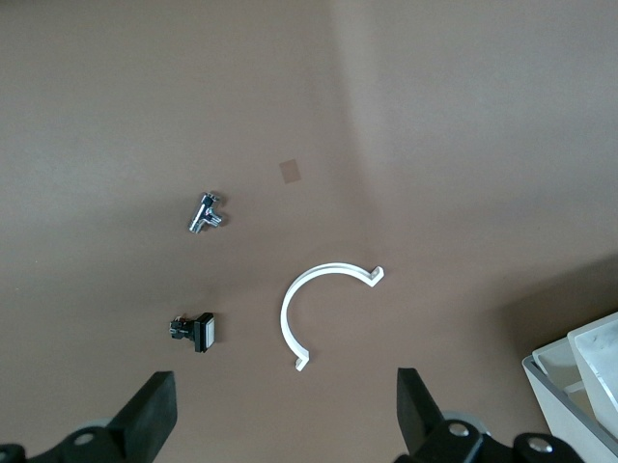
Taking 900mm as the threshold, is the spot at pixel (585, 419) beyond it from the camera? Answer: no
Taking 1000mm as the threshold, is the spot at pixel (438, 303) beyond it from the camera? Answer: no
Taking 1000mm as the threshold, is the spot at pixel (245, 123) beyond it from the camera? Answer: no
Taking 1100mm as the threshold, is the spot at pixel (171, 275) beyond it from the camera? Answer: no
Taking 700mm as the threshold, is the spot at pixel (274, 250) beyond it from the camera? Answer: no
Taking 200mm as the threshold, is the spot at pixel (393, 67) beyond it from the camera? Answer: yes
